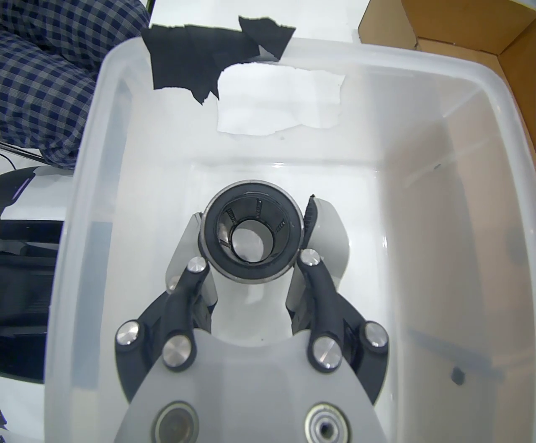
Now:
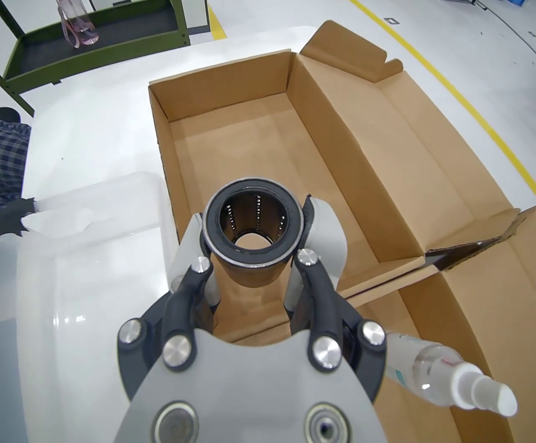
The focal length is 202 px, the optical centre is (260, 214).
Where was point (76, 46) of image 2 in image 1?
out of view
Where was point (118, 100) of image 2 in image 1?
out of view
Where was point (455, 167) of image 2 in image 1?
out of view
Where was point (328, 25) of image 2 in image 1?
out of view
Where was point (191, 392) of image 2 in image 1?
on the gripper
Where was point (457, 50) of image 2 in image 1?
out of view
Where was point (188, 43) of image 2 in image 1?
out of view
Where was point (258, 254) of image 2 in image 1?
moved
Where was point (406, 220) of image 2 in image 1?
out of view
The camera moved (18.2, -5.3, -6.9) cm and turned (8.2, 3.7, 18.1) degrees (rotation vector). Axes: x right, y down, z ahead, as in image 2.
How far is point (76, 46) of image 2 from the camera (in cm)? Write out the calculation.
In image 1: out of view, so can't triangulate
Depth ≈ 69.1 cm
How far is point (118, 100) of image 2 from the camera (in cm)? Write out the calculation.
In image 1: out of view, so can't triangulate
Depth ≈ 34.4 cm
